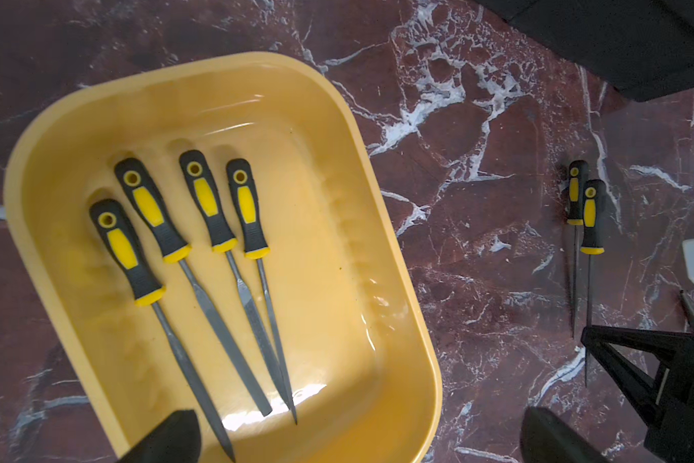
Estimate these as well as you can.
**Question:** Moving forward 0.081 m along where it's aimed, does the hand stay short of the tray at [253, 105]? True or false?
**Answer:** True

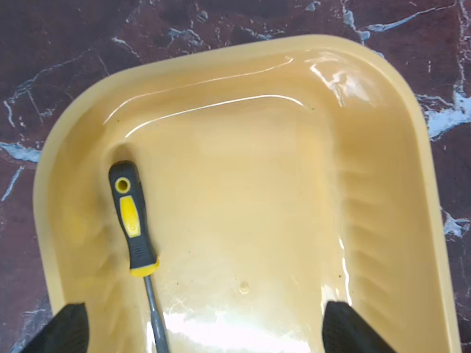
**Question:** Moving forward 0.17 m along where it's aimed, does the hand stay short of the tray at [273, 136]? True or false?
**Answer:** False

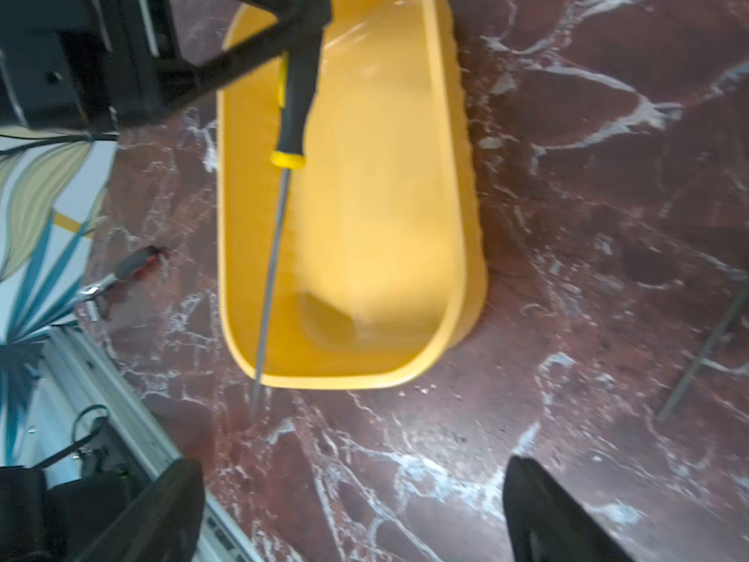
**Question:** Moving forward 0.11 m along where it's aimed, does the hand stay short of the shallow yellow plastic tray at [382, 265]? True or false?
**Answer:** True

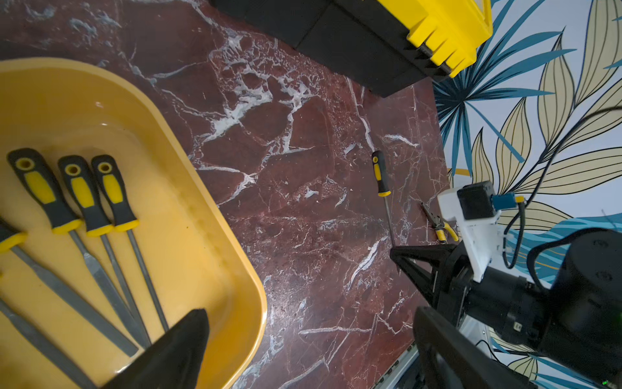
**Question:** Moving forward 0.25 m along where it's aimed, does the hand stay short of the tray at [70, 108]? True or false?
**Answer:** False

